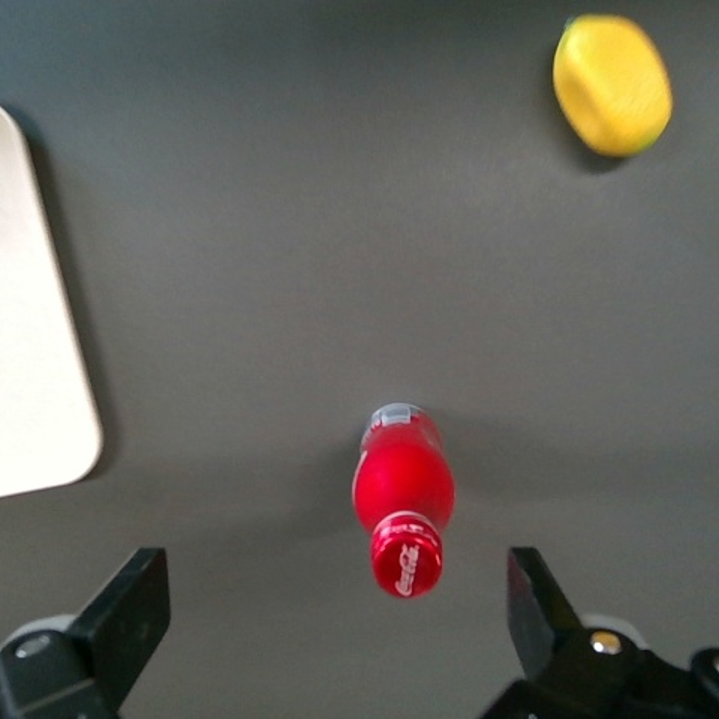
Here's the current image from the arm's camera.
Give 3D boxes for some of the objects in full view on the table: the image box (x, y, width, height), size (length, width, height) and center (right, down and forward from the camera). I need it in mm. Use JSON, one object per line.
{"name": "red bottle", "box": [352, 403, 103, 195], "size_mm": [44, 39, 189], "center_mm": [22, 54, 306]}
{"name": "yellow lemon", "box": [553, 15, 120, 142], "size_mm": [86, 53, 40], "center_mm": [152, -167, 351]}

